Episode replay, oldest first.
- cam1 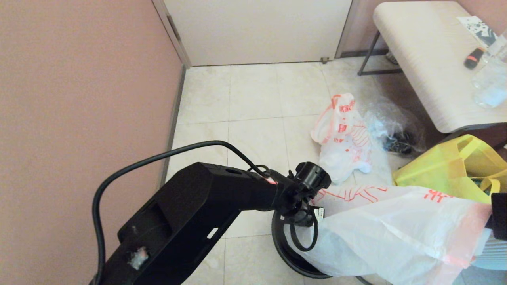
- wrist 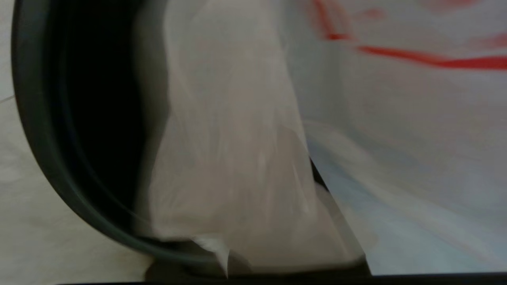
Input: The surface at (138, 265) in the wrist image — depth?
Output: Around 61.6 centimeters.
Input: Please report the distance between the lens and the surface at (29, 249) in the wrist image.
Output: Around 52.0 centimeters.
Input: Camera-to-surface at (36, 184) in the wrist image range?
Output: Around 42.9 centimeters.
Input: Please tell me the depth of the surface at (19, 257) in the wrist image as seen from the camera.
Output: Around 52.4 centimeters.
